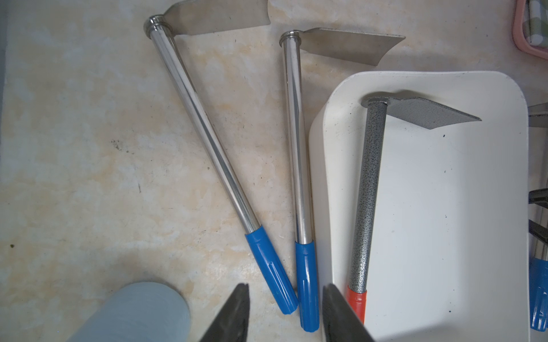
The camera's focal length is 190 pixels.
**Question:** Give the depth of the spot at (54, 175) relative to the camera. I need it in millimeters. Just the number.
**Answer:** 213

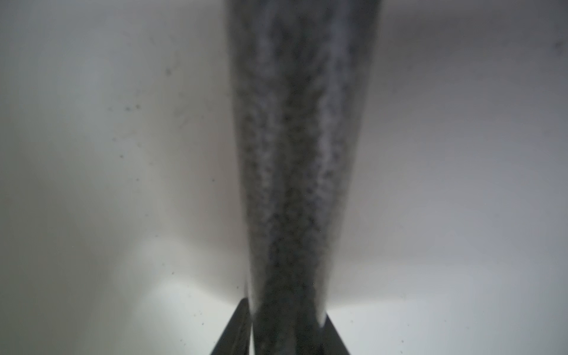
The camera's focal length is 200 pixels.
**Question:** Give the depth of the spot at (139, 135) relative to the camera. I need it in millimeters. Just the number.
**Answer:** 71

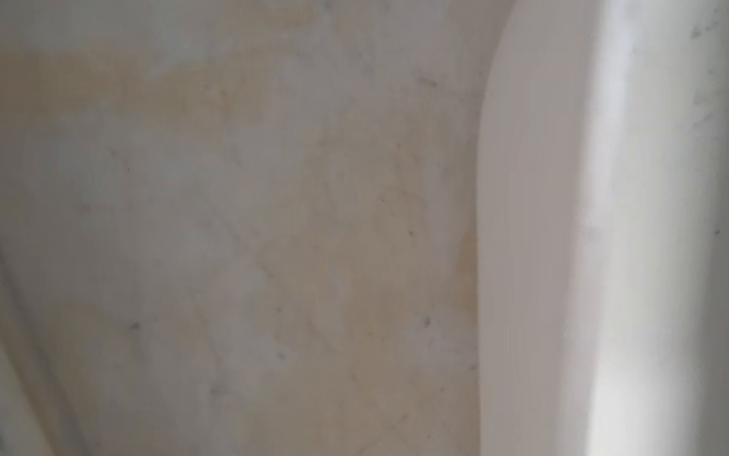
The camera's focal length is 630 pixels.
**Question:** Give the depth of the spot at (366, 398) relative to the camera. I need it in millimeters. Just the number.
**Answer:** 118

